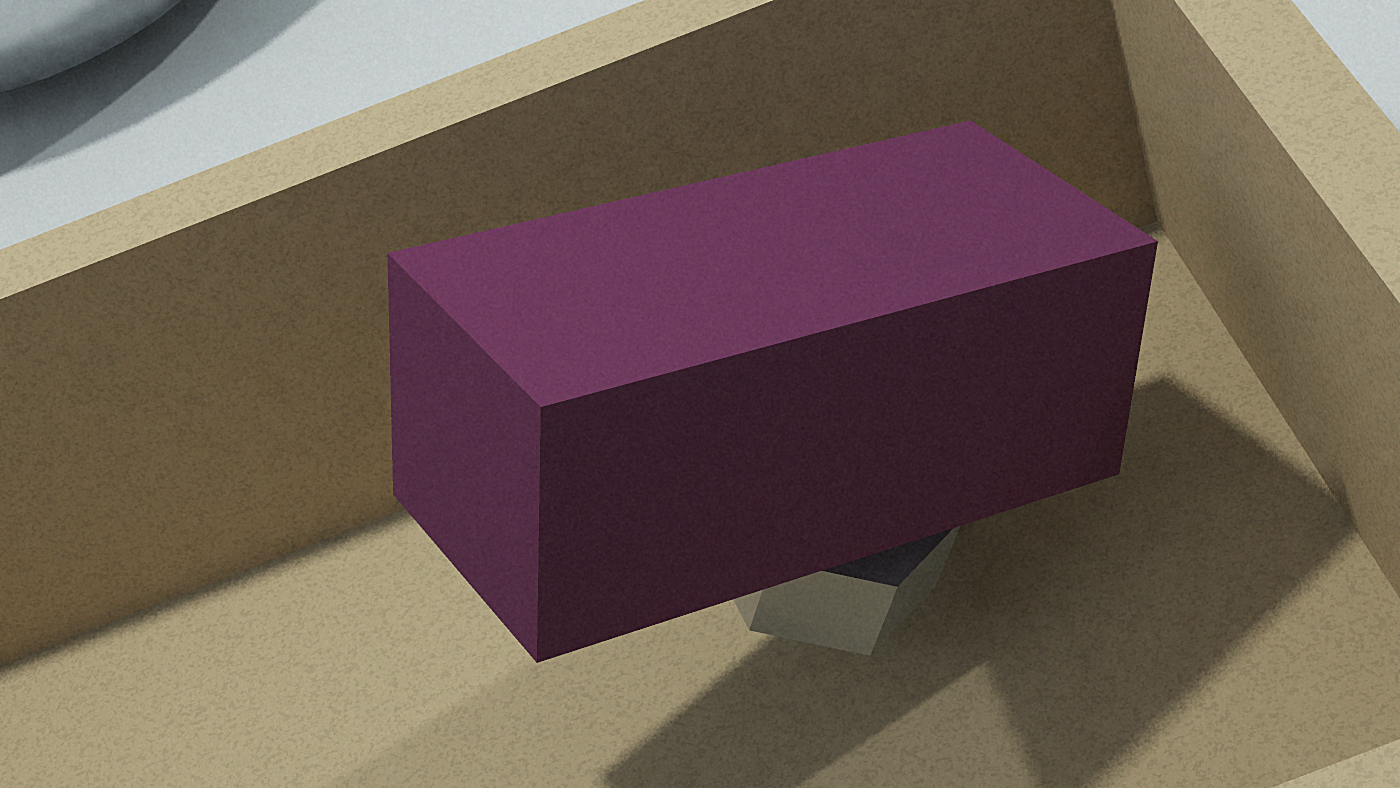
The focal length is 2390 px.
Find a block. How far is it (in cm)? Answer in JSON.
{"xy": [757, 377], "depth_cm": 30.4}
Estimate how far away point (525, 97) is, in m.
0.379
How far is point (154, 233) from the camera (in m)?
0.381
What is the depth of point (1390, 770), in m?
0.244
